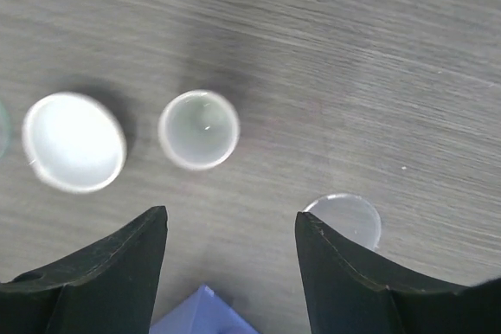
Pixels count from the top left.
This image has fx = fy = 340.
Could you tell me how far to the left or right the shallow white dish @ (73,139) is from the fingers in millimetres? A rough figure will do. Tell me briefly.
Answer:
About 104 millimeters left, I think.
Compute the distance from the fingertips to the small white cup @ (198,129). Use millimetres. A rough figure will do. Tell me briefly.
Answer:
It measures 96 millimeters.
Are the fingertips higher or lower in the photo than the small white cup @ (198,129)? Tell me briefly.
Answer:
The fingertips are lower in the photo.
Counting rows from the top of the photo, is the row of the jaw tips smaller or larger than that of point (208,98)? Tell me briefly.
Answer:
The row number is larger for the jaw tips.
